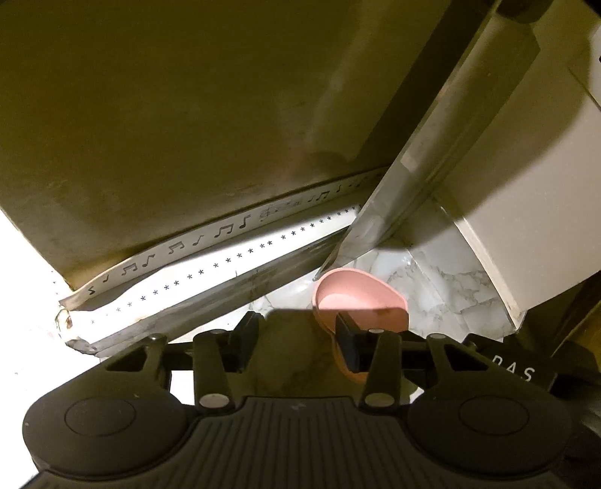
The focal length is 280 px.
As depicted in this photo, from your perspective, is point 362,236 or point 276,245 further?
point 362,236

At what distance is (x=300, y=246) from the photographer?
0.15 metres

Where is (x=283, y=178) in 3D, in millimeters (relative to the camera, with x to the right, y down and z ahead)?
(-6, -30, 114)

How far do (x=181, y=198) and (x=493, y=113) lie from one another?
0.601ft

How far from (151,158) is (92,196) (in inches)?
0.80

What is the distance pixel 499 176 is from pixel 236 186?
179 millimetres

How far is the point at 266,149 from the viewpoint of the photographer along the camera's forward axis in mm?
91

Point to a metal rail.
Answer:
(405, 180)

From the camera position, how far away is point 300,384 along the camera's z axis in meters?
0.17

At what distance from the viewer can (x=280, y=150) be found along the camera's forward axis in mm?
96

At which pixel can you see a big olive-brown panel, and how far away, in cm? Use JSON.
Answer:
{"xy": [188, 112], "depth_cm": 6.0}

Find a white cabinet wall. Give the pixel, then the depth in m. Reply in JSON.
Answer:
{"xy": [526, 187], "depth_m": 0.144}

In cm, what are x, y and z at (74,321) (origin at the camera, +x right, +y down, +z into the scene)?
(-9.8, 3.1, 9.2)

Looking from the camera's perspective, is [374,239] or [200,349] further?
[374,239]

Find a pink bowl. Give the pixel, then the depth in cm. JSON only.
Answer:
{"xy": [359, 296], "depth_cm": 19.1}

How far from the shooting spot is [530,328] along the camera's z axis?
8.60 inches

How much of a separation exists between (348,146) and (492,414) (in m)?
0.11

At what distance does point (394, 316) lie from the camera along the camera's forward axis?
181 millimetres

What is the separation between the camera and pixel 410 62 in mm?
83

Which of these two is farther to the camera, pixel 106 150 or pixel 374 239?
pixel 374 239

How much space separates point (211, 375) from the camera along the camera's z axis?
70 mm
